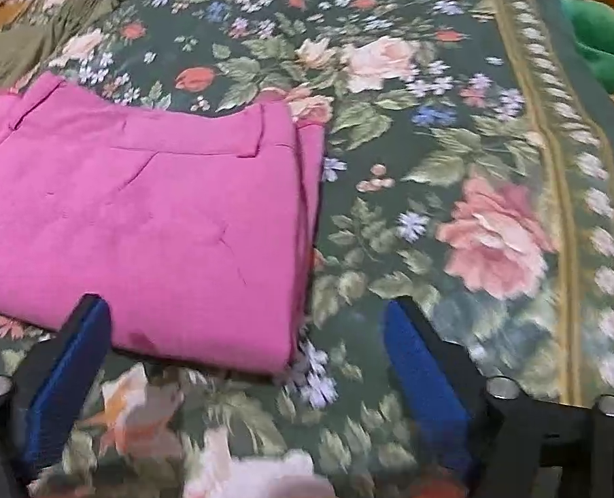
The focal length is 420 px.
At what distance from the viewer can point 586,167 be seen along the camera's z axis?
0.166m

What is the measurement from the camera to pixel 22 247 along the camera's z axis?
0.155 meters

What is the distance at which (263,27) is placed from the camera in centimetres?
30.3

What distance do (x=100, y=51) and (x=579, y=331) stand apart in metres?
0.378

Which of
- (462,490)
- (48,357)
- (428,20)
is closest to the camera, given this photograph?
(48,357)

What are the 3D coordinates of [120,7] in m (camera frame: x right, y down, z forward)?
(-0.173, -0.229, 0.322)

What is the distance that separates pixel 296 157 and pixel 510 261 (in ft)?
0.384

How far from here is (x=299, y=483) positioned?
0.122m

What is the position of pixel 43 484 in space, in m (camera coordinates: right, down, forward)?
(-0.079, 0.079, 0.099)

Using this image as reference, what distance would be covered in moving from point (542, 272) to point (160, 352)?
0.499ft

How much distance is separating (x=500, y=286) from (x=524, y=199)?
0.043 meters

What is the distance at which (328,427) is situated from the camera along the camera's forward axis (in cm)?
13.7

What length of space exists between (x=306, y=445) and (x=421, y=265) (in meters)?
0.087

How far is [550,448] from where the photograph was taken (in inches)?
2.63

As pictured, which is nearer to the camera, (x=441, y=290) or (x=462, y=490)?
(x=462, y=490)

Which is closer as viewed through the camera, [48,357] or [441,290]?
[48,357]

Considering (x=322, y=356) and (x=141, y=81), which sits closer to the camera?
(x=322, y=356)

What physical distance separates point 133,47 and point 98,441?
30.1 cm

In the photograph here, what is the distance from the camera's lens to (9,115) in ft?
0.748

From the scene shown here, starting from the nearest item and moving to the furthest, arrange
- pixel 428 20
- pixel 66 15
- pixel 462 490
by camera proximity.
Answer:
1. pixel 462 490
2. pixel 428 20
3. pixel 66 15

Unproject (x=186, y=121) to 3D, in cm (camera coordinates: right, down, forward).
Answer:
(-7.0, -7.5, 23.2)

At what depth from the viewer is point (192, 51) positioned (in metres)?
0.293

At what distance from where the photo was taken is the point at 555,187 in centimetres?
16.9
